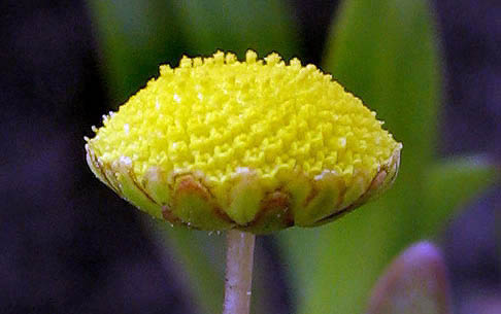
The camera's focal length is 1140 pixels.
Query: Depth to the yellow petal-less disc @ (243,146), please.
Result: 3.6 cm.
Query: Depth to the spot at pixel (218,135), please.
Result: 3.6 cm.
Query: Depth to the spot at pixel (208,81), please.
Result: 3.9 cm.
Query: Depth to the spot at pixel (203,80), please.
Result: 3.9 cm.
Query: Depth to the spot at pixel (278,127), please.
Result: 3.7 cm.
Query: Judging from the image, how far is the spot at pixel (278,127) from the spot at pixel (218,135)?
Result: 0.2 cm.
